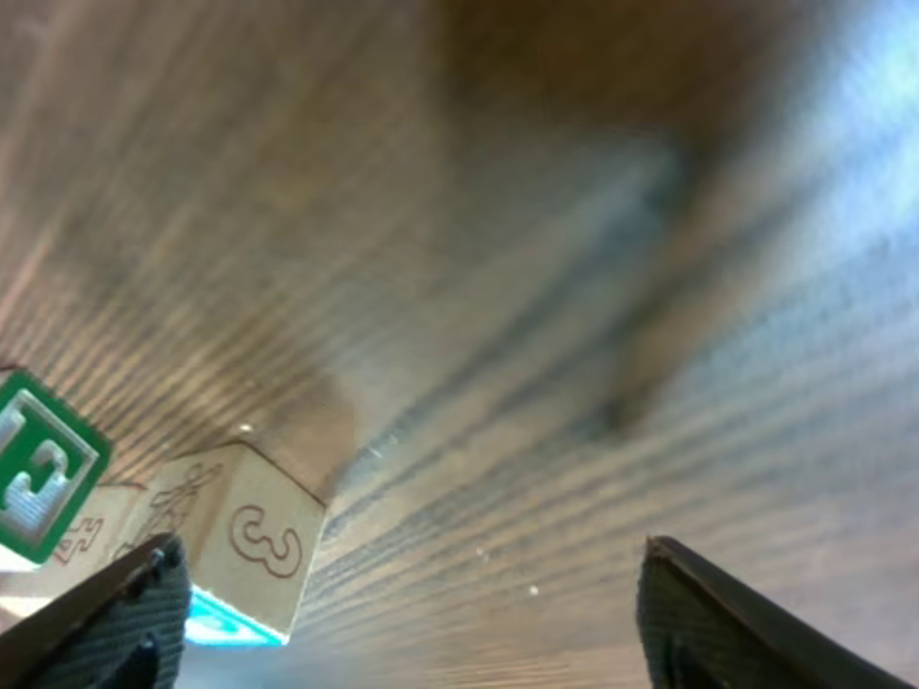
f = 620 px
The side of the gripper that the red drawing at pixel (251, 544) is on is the left.
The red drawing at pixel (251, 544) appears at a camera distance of 12.5 cm.
